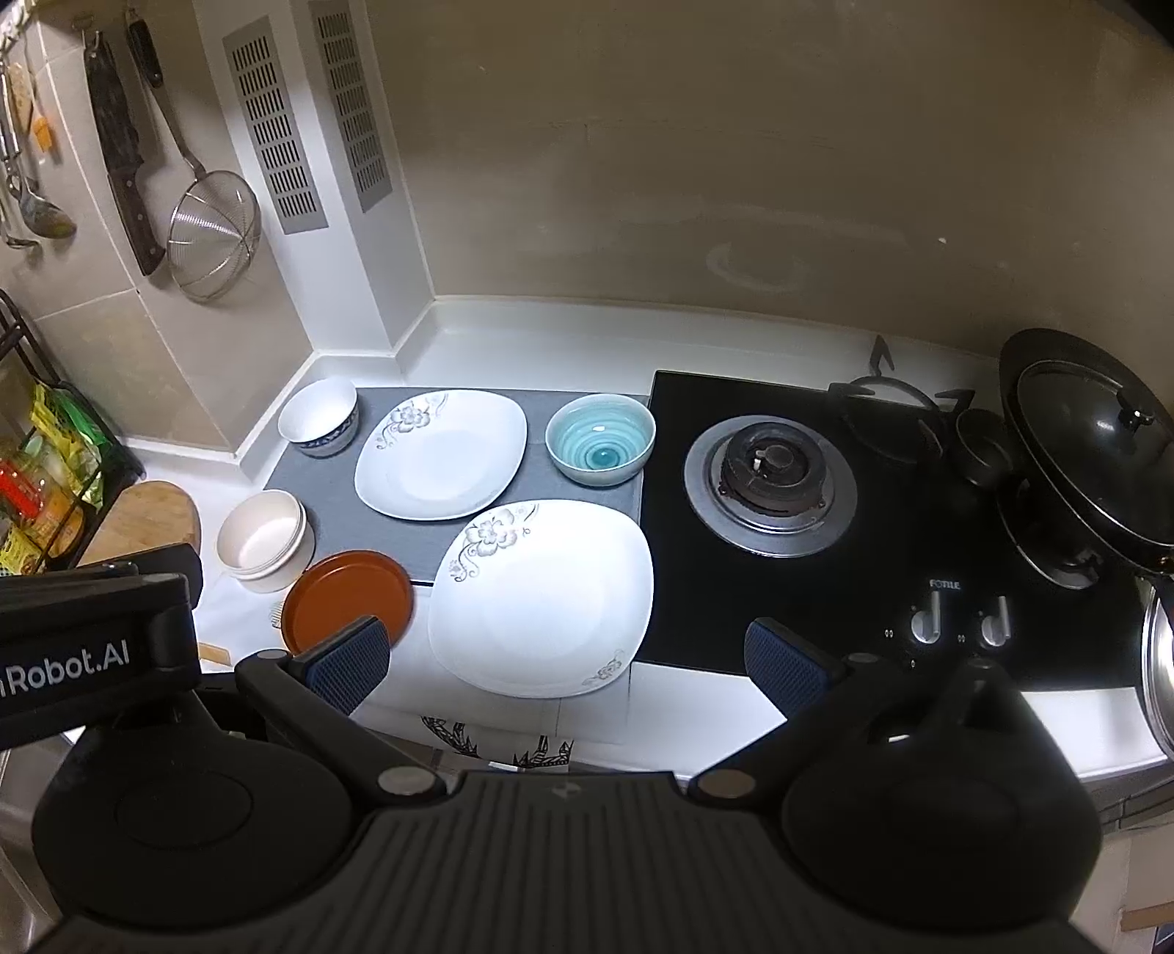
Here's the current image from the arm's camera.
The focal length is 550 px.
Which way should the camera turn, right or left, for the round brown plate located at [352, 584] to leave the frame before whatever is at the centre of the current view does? right
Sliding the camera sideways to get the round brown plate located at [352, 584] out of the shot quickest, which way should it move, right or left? right
